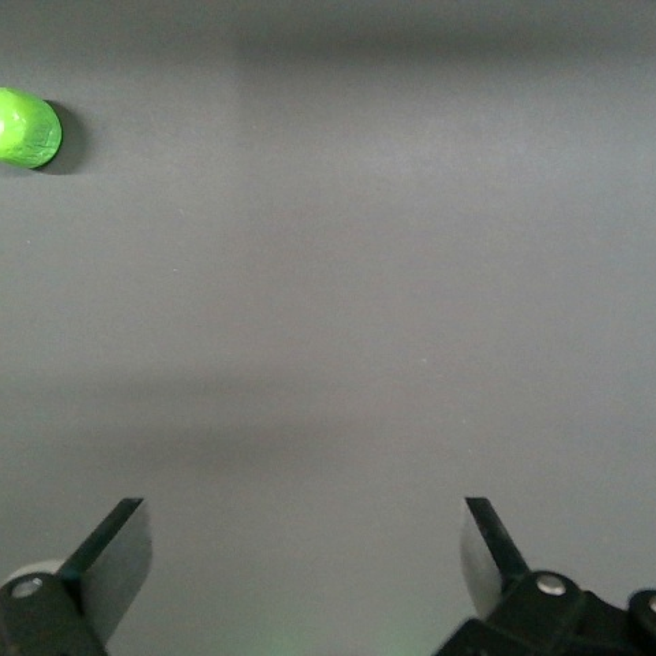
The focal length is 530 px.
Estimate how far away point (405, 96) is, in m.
0.542
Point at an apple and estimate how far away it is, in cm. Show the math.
Position in the image: (12, 126)
Endpoints: (1, 160), (24, 91)
Size in the image = √((24 − 1)² + (160 − 91)²) = 73 px
Real size ≈ 7.1 cm
Depth = focal length × real size ÷ size in the image = 530 × 7.1 ÷ 73 = 51.5 cm
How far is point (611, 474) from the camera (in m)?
0.615
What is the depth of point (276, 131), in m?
0.550
